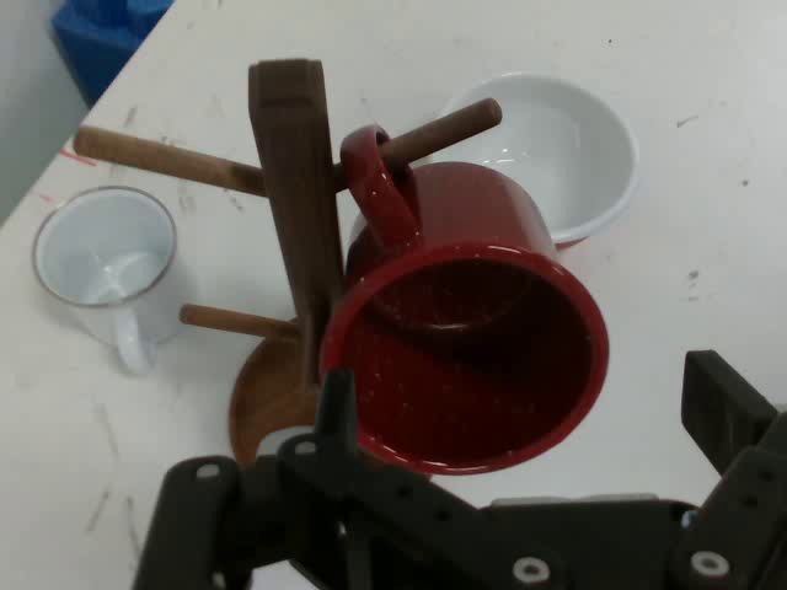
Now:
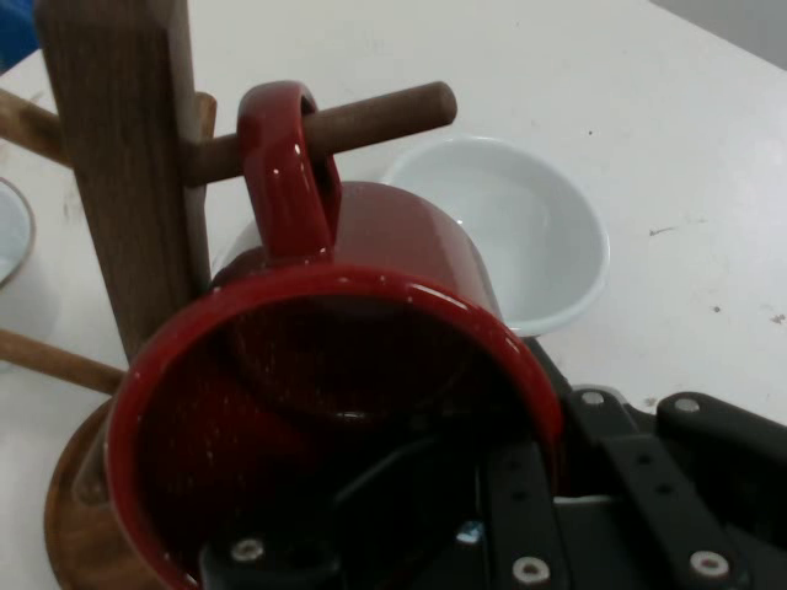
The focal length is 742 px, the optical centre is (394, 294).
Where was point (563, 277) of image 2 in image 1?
[601, 182]
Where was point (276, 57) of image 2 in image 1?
[317, 31]
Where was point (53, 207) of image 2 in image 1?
[171, 202]
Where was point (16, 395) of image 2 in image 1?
[185, 355]
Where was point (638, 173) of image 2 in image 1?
[658, 71]
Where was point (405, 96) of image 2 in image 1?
[466, 114]
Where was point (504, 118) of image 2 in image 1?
[528, 44]
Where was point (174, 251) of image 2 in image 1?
[329, 236]
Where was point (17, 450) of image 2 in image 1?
[197, 395]
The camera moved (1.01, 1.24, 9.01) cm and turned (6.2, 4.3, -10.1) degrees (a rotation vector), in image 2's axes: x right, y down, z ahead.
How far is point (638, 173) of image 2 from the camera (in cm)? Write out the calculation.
Same point in image 1: (658, 71)
Lens distortion: small
Without the rotation = (658, 71) rotated by (-6.2, -4.3, 10.1) degrees = (618, 202)
Shift in y = 202 - 173 = 29 px
Pixels from centre = 202 - 294 = -92 px
Depth = (focal length · move down - pixels from centre · move ahead) / shift = (742 · 1.24 - (-92) · 9.01) / 29 = (920.08 - (-828.92)) / 29 = 1749 / 29 = 60.3 cm
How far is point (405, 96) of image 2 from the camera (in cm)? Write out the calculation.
Same point in image 1: (466, 114)
Lens distortion: small
Without the rotation = (466, 114) rotated by (-6.2, -4.3, 10.1) degrees = (432, 208)
Shift in y = 208 - 96 = 112 px
Pixels from centre = 208 - 294 = -86 px
Depth = (focal length · move down - pixels from centre · move ahead) / shift = (742 · 1.24 - (-86) · 9.01) / 112 = (920.08 - (-774.86)) / 112 = 1694.94 / 112 = 15.1 cm
